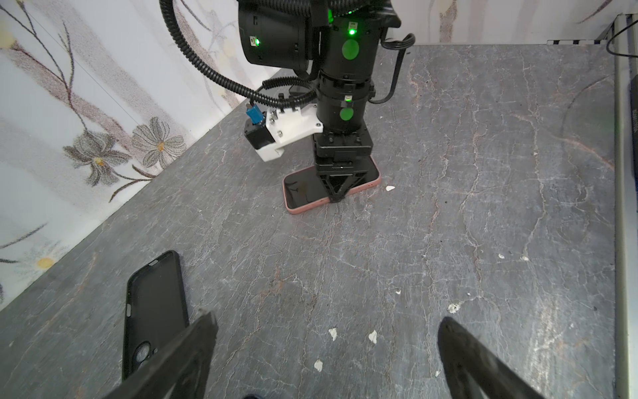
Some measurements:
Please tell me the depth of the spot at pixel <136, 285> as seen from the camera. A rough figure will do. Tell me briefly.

327 mm, roughly.

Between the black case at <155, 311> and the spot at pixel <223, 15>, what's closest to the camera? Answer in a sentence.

I'd say the black case at <155, 311>.

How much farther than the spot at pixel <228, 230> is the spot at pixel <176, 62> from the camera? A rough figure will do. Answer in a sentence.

My estimate is 159 mm.

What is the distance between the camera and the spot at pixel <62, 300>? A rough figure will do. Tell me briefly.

Looks like 348 mm.

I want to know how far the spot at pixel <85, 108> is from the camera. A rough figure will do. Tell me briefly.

416 mm.

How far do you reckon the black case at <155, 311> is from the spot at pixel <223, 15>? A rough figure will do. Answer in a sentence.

I'd say 633 mm.

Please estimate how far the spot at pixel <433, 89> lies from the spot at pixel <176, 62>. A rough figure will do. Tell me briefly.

About 565 mm, straight-line.

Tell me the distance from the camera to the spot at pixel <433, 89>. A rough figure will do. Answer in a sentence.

I'd say 434 mm.

